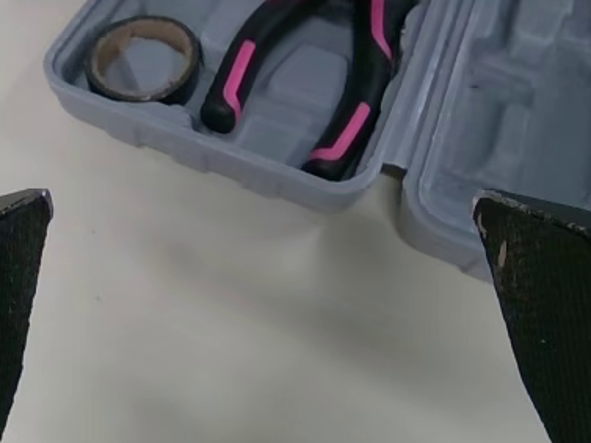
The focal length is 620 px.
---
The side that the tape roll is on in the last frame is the left.
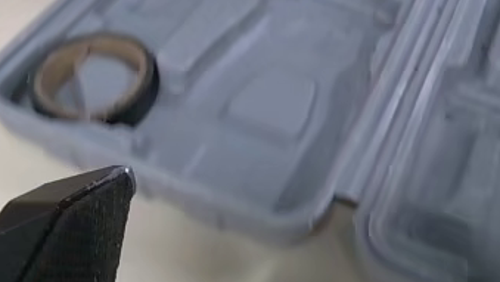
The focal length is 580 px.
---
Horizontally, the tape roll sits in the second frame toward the left.
